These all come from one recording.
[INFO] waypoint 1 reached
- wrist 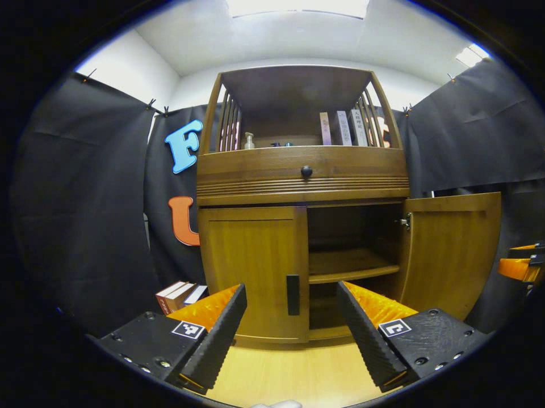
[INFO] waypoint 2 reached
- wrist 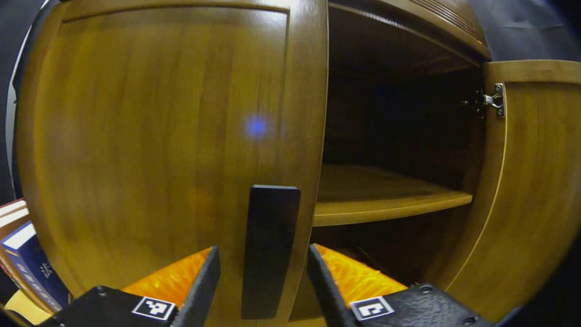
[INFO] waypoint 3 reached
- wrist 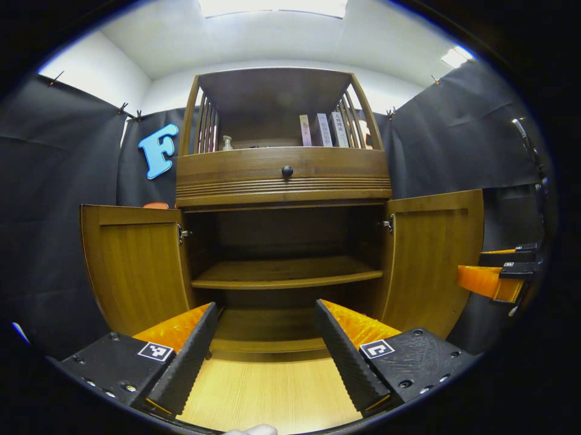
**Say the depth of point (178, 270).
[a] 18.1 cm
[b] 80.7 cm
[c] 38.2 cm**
[c] 38.2 cm

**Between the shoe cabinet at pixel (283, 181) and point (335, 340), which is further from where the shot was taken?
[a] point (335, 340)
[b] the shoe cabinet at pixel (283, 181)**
[b] the shoe cabinet at pixel (283, 181)

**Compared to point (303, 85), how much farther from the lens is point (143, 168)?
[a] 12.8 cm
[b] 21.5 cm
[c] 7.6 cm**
[b] 21.5 cm

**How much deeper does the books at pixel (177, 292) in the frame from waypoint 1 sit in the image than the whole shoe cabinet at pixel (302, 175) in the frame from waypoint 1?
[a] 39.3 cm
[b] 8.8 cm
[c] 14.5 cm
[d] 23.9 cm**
[b] 8.8 cm

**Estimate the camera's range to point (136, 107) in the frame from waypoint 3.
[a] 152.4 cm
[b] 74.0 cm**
[b] 74.0 cm

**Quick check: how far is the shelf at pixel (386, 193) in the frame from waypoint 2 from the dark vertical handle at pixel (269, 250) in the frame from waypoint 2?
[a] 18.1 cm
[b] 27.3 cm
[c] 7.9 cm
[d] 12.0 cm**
[a] 18.1 cm

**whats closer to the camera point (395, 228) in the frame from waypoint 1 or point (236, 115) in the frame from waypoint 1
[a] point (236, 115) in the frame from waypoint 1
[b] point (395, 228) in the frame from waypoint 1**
[b] point (395, 228) in the frame from waypoint 1

